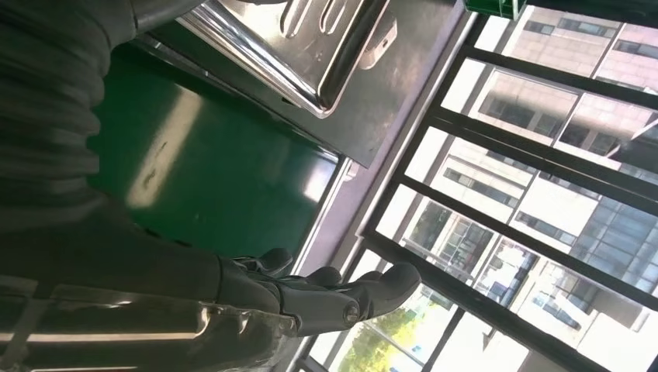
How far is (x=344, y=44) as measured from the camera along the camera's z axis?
13.06 inches

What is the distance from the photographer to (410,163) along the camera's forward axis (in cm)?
247.4

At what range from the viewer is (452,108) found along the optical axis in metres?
2.36

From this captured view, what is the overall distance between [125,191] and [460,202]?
233.8cm

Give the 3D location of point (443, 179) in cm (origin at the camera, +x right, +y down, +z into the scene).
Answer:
(84.0, -8.1, 242.7)

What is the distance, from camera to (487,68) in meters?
2.31

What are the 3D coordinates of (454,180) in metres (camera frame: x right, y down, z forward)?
(0.910, -0.074, 2.400)

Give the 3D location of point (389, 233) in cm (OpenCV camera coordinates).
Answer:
(47.0, 33.2, 256.6)

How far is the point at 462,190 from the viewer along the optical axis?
7.799 ft

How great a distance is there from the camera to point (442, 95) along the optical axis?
2.38 meters

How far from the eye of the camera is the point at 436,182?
8.021ft

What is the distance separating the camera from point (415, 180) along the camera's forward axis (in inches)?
98.14

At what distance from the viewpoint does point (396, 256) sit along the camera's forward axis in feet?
8.19
